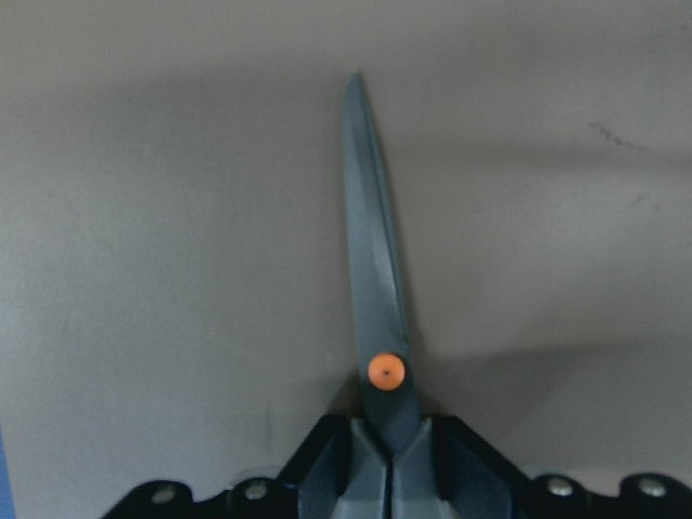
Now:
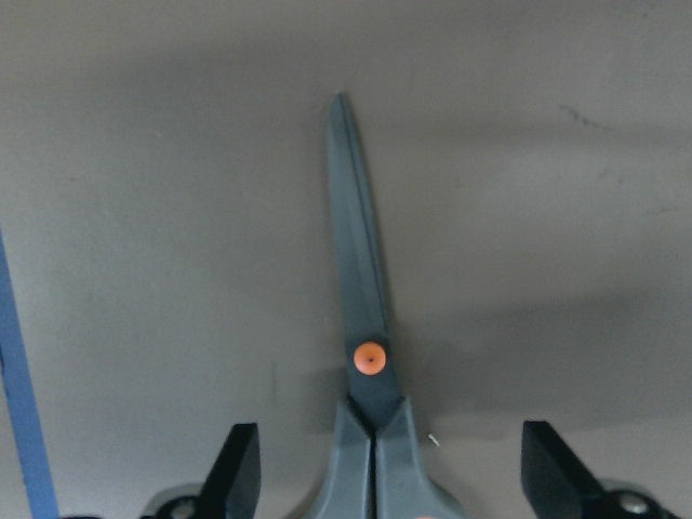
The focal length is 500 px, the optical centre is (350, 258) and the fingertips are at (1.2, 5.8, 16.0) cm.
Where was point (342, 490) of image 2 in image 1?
out of view
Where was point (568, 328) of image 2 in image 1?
[598, 367]
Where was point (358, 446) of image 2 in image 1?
[373, 473]
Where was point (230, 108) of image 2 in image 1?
[228, 119]
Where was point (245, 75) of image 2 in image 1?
[245, 83]
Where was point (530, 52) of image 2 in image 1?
[557, 64]
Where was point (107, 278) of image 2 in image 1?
[85, 305]
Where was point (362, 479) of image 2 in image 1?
[378, 511]
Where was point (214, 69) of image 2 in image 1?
[211, 77]
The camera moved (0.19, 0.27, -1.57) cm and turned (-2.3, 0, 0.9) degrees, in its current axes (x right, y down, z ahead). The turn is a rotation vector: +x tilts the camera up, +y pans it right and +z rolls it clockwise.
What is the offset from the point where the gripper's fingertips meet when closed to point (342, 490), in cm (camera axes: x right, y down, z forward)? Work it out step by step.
In image 1: out of view, so can't triangulate
Estimated depth ~ 16.1 cm
Right of the camera = (x - centre x) * depth / focal length = (342 - 350) * 16.1 / 500 = -0.3 cm
Down from the camera = (y - centre y) * depth / focal length = (490 - 258) * 16.1 / 500 = 7.5 cm
Offset = (right, down, depth) - fingertips = (-0.3, 7.5, 16.1) - (1.2, 5.8, 16.0) = (-1.5, 1.7, 0.1) cm
Is that point where the fingertips would close? maybe
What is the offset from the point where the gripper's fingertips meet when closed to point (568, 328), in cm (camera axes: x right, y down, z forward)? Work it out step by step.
In image 1: (598, 367)
Lens distortion: small
With the camera's turn undone = (598, 367) rotated by (2.3, 0, -0.9) degrees = (598, 342)
Disparity in x = 598 - 568 = 30 px
Pixels from centre = 598 - 350 = 248 px
Depth = (focal length * move right - pixels from centre * move ahead) / disparity = (500 * 0.19 - 248 * (-1.57)) / 30 = (95 - (-389.36)) / 30 = 484.36 / 30 = 16.1 cm
Right of the camera = (x - centre x) * depth / focal length = (568 - 350) * 16.1 / 500 = 7.0 cm
Down from the camera = (y - centre y) * depth / focal length = (328 - 258) * 16.1 / 500 = 2.3 cm
Offset = (right, down, depth) - fingertips = (7.0, 2.3, 16.1) - (1.2, 5.8, 16.0) = (5.8, -3.5, 0.1) cm
Is that point where the fingertips would close? no
